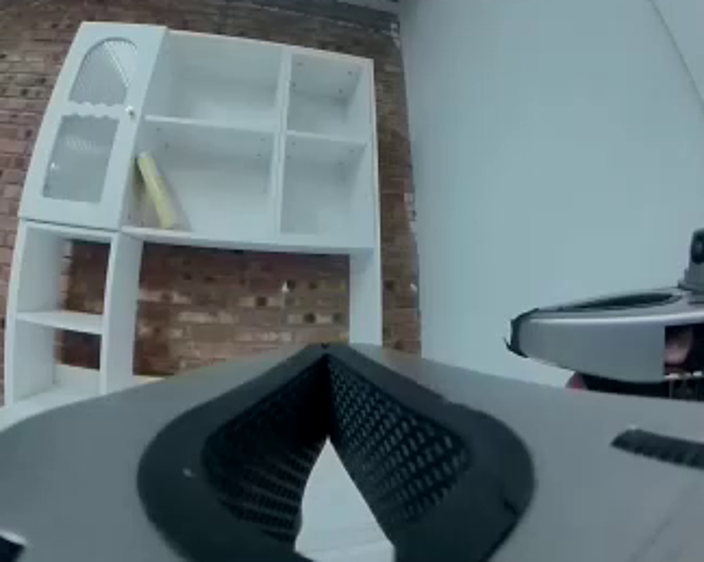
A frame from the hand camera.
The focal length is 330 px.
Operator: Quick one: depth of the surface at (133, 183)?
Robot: In this image, the depth of the surface at (133, 183) is roughly 74.8cm.
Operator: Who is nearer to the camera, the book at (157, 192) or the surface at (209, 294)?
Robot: Weighing the book at (157, 192) against the surface at (209, 294) for camera distance, the nearer is the book at (157, 192).
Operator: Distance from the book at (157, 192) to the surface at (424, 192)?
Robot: The distance of the surface at (424, 192) from the book at (157, 192) is about 99.0cm.
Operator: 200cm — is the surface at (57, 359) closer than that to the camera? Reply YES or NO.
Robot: YES
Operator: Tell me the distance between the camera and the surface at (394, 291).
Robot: The camera sees the surface at (394, 291) at a depth of 132.1cm.
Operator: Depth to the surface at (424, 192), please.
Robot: The camera is separated from the surface at (424, 192) by 129.9cm.
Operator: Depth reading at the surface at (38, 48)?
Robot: Seen from the camera, the surface at (38, 48) lies at a depth of 79.0cm.
